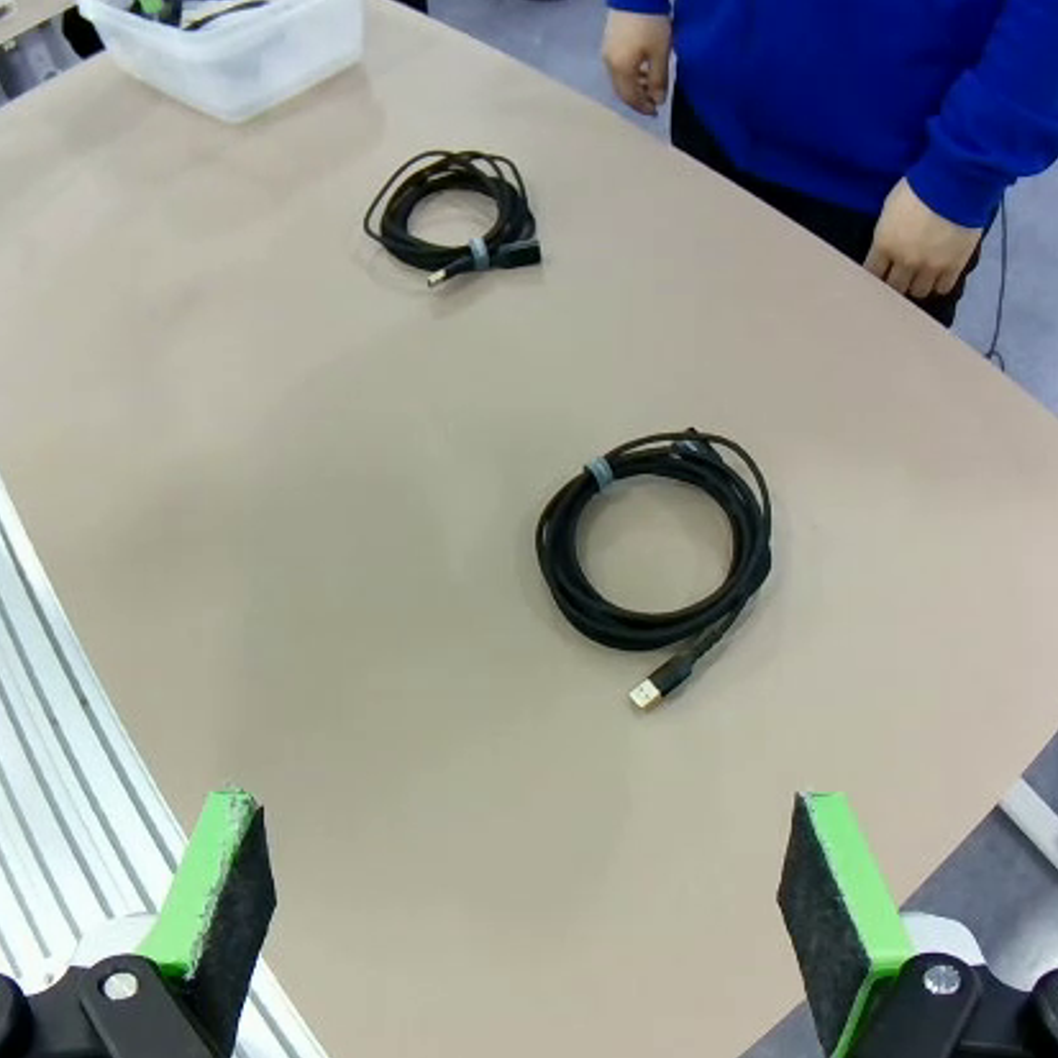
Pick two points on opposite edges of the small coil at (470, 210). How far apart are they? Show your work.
Actual size ≈ 12.5 cm
Opposite edges: (368, 232), (526, 199)
Size in pixels = sqrt((526 - 368)^2 + (232 - 199)^2) = 161 px
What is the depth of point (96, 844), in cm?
61.1
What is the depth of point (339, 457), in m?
0.580
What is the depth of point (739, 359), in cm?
59.7
